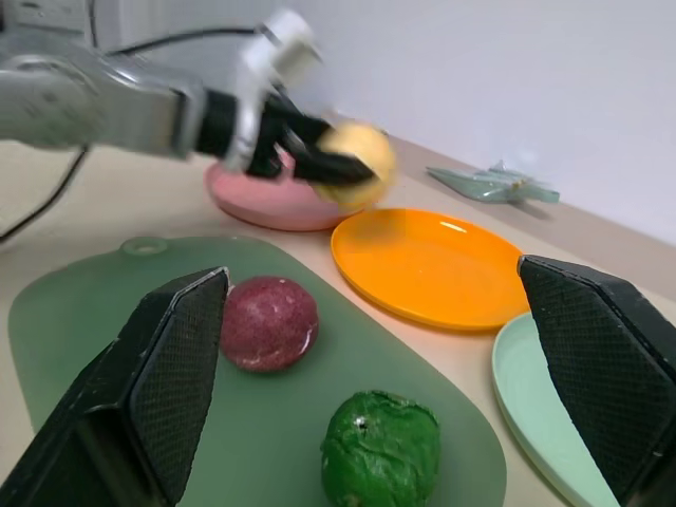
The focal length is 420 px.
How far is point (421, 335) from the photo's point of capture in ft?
1.03

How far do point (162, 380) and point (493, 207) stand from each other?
585 mm

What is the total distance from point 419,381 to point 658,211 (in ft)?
1.70

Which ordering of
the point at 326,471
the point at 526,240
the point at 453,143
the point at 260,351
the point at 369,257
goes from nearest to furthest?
the point at 326,471 → the point at 260,351 → the point at 369,257 → the point at 526,240 → the point at 453,143

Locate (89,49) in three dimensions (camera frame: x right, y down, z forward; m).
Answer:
(-0.146, -0.122, 0.247)

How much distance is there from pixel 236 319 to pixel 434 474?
12.5 cm

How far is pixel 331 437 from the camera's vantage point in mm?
184

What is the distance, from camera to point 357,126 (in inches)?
13.87

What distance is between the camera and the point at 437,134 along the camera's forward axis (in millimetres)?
782

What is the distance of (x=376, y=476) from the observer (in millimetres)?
166

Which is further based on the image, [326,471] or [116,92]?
[116,92]

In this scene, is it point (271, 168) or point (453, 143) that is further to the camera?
point (453, 143)

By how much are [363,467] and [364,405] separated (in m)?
0.03

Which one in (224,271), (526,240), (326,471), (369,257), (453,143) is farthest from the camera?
(453,143)

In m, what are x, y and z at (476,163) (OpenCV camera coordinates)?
(0.256, -0.159, 0.740)

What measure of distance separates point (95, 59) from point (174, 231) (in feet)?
0.57

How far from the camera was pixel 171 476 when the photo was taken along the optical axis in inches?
2.61

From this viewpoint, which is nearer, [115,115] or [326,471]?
[326,471]

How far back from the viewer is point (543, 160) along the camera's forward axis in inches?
26.07

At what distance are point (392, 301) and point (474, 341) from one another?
0.07m

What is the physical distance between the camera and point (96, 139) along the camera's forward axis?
267mm

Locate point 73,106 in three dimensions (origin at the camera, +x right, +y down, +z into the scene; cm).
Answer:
(-15.2, -8.6, 24.2)

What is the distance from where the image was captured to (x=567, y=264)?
85mm
